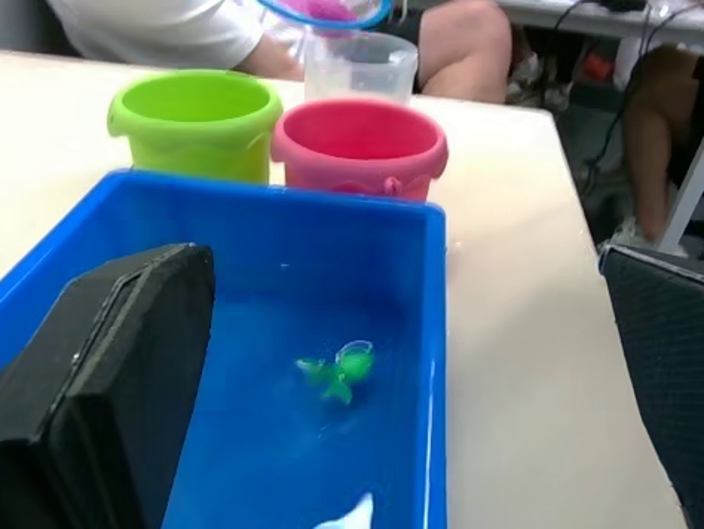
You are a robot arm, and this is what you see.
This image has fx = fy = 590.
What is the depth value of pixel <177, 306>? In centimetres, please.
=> 7.9cm
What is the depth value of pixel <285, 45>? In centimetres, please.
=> 91.7cm
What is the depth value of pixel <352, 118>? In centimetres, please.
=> 42.6cm
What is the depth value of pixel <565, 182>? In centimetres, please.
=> 53.0cm
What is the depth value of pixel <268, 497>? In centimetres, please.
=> 23.7cm
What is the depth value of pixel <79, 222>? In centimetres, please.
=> 29.5cm
